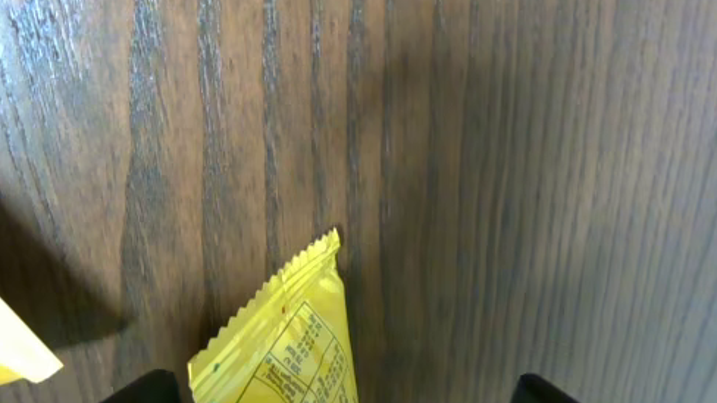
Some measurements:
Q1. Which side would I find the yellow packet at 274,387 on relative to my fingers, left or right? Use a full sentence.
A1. The yellow packet at 274,387 is positioned to the gripper's left.

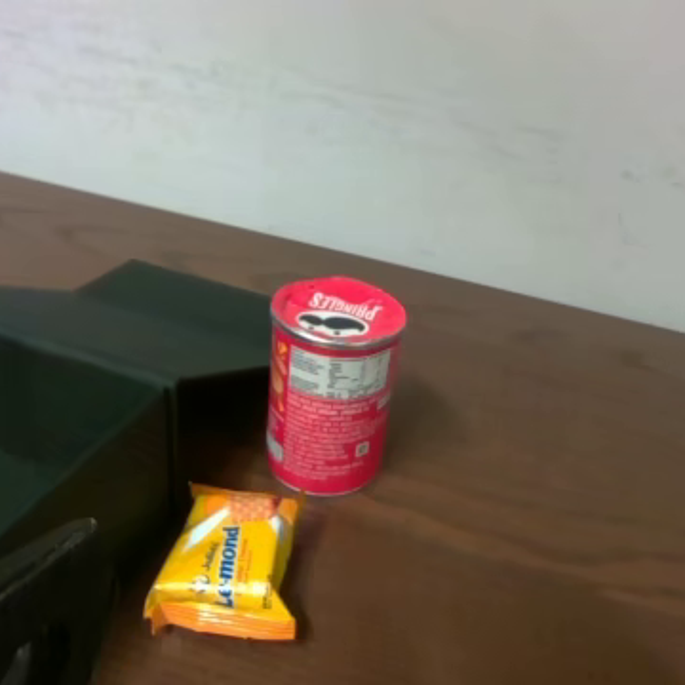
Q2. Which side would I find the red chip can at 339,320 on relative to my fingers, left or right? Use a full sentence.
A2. The red chip can at 339,320 is positioned to the gripper's left.

